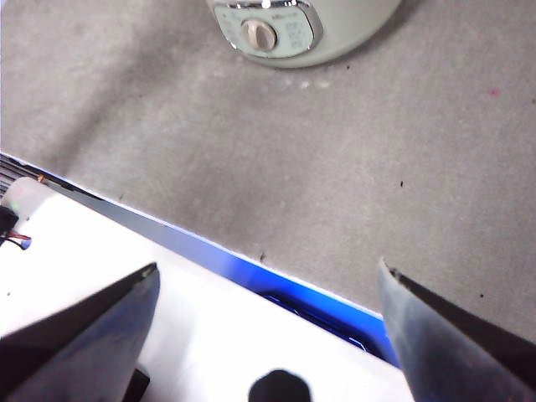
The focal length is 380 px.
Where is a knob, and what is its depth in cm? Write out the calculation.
Position in the image: (261, 37)
Endpoints: (241, 31), (276, 38)
Size in pixels = sqrt((276 - 241)^2 + (38 - 31)^2) = 36 px
Physical size ≈ 3.9 cm
Depth = focal length * physical size / size in pixels = 380 * 3.9 / 36 = 41.2 cm
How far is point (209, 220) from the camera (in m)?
0.437
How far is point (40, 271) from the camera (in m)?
0.486
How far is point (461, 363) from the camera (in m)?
0.088
